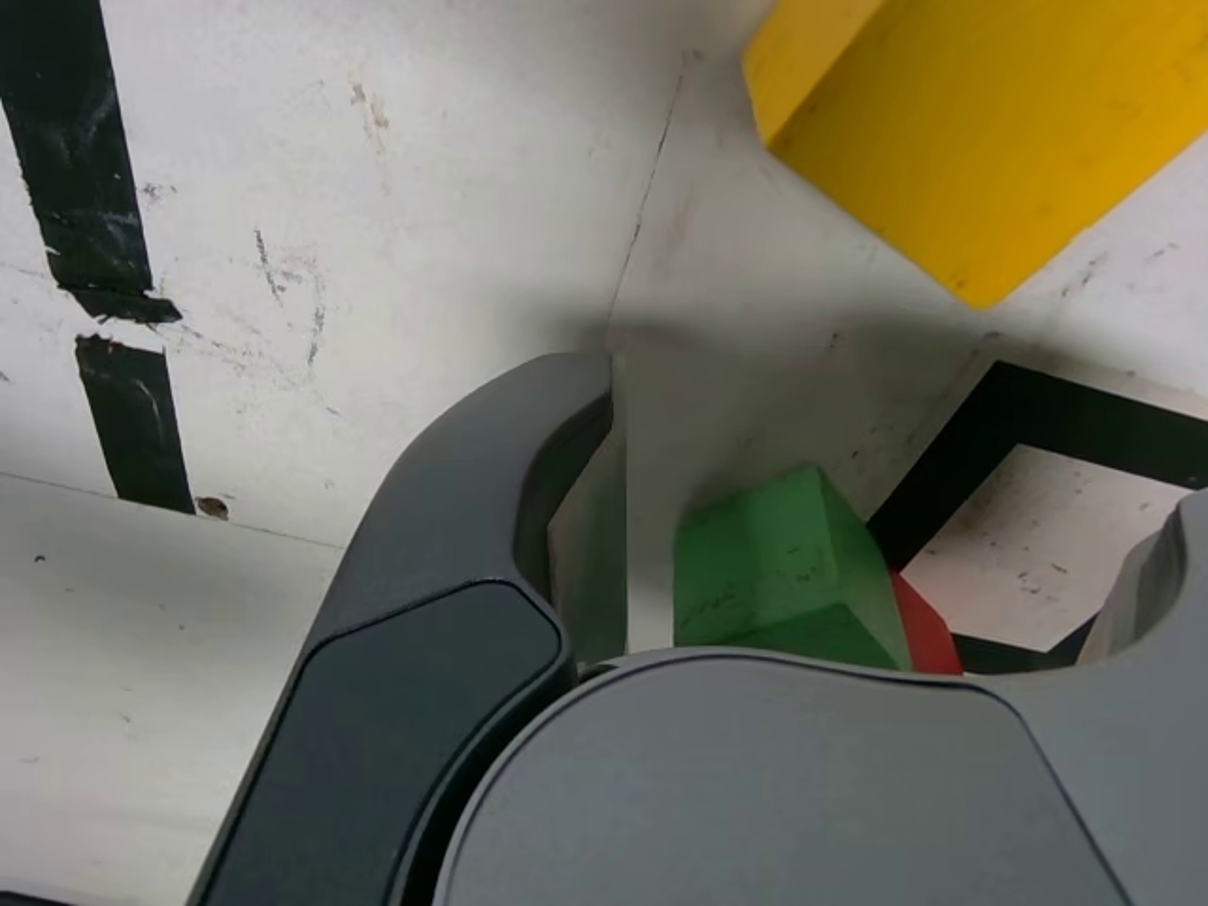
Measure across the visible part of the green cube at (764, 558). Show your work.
True size: about 5.1 cm
Endpoints: (673, 550), (886, 569)
Size in pixels = sqrt((886 - 673)^2 + (569 - 550)^2) = 214 px
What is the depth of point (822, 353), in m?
0.153
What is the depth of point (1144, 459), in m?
0.169
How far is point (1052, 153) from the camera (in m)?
0.086
